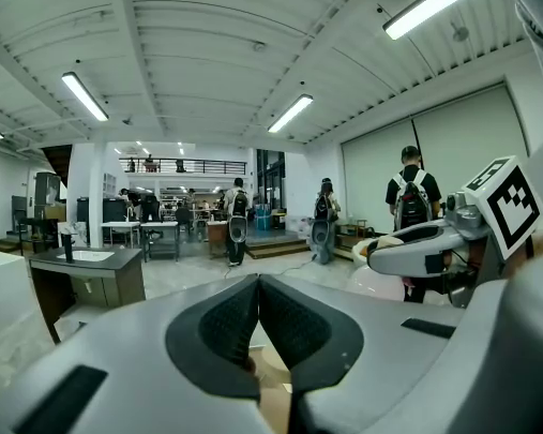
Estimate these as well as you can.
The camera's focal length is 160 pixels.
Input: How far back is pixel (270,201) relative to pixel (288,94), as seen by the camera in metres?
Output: Pixel (270,201) is farther by 3.52 meters.
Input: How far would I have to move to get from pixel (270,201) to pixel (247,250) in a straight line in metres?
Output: About 2.42 meters.
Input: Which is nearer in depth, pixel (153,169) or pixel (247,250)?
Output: Pixel (247,250), it seems.
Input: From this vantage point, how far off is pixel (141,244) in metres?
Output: Around 2.89 meters.
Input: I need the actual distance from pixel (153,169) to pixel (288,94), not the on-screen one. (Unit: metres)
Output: It's about 5.12 meters.
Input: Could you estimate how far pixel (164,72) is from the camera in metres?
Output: 1.32 meters.
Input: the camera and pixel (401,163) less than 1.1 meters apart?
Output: Nope.
